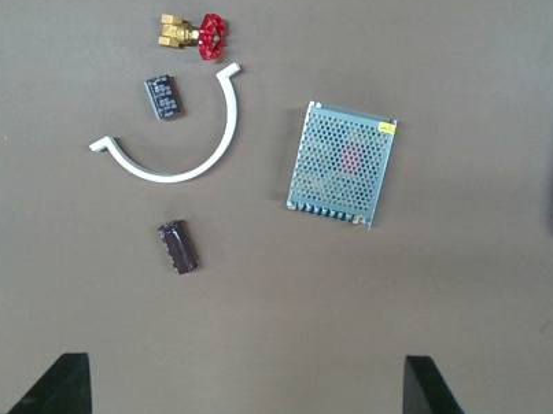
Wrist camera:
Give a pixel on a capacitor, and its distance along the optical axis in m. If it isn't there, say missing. (180, 247), 0.642 m
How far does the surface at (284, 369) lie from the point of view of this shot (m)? 0.688 m
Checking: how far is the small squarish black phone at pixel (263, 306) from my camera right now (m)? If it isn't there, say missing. missing
